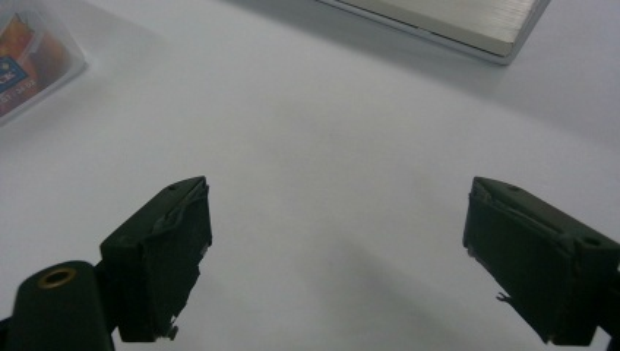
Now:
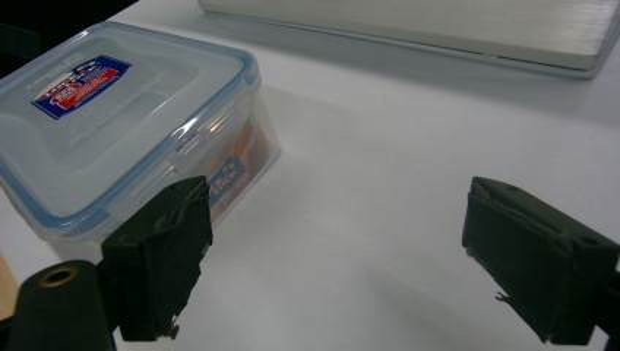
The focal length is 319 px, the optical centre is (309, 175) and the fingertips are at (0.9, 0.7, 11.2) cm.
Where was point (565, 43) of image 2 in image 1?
[490, 27]
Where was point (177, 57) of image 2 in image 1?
out of view
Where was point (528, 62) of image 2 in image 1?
[457, 42]
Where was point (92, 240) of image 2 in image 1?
out of view
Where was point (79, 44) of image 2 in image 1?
out of view
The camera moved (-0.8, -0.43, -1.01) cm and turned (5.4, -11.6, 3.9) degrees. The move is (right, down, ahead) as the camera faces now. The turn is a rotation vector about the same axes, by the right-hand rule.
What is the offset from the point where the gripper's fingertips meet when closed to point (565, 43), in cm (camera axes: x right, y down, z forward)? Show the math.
Match in image 1: (490, 27)
Lens distortion: small
With the camera's turn undone = (490, 27) rotated by (-5.4, 11.6, -3.9) degrees = (566, 28)
Disparity in y = 28 - 43 = -15 px
Pixels from centre = 28 - 175 = -147 px
Depth = (focal length * move down - pixels from centre * move ahead) / disparity = (319 * (-0.43) - (-147) * (-1.01)) / (-15) = (-137.17 - 148.47) / (-15) = -285.64 / (-15) = 19.0 cm
Right of the camera ~ 15.4 cm
Down from the camera ~ -8.0 cm
Offset = (right, down, depth) - fingertips = (15.4, -8.0, 19.0) - (0.9, 0.7, 11.2) = (14.5, -8.7, 7.8) cm
Between the fingers? no
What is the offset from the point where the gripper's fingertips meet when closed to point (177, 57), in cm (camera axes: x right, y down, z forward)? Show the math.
Match in image 1: out of view, so can't triangulate
Estimated depth ~ 18.2 cm
Right of the camera = (x - centre x) * depth / focal length = (177 - 309) * 18.2 / 319 = -7.5 cm
Down from the camera = (y - centre y) * depth / focal length = (57 - 175) * 18.2 / 319 = -6.7 cm
Offset = (right, down, depth) - fingertips = (-7.5, -6.7, 18.2) - (0.9, 0.7, 11.2) = (-8.4, -7.4, 7.0) cm
Between the fingers? no
